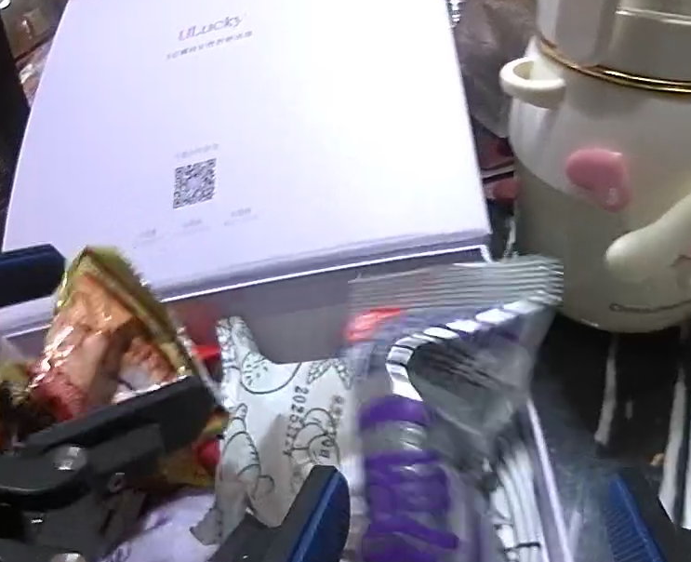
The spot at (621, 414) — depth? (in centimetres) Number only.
20.0
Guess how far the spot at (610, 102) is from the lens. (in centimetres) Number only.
15.3
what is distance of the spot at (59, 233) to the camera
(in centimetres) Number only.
24.2
